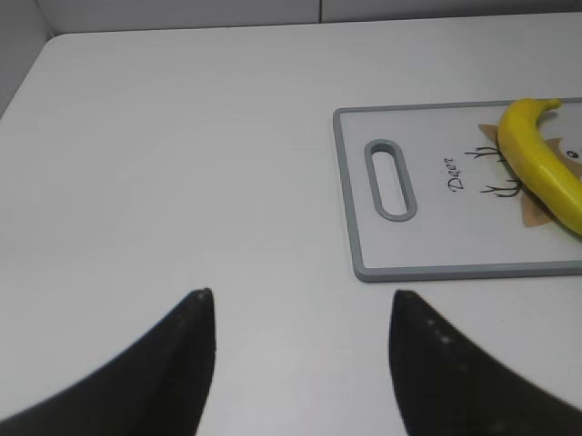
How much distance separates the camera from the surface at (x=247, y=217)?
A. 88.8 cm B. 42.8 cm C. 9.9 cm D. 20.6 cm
B

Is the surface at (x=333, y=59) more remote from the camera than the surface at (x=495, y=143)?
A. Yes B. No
A

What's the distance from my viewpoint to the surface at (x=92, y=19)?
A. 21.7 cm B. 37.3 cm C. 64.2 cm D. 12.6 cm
C

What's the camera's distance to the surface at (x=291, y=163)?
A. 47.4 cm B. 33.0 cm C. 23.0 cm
A

